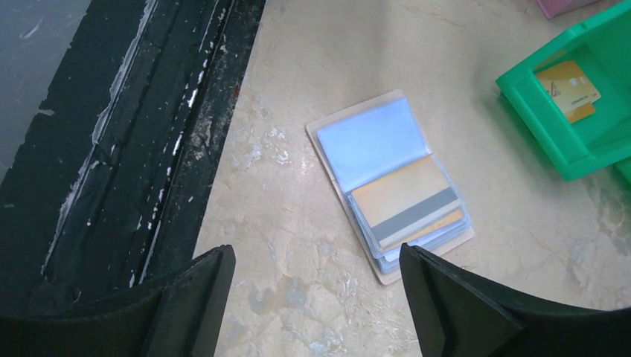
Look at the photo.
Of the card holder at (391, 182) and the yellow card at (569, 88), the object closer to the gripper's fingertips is the card holder.
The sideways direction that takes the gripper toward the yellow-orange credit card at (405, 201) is right.
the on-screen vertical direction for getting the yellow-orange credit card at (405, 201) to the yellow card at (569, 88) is up
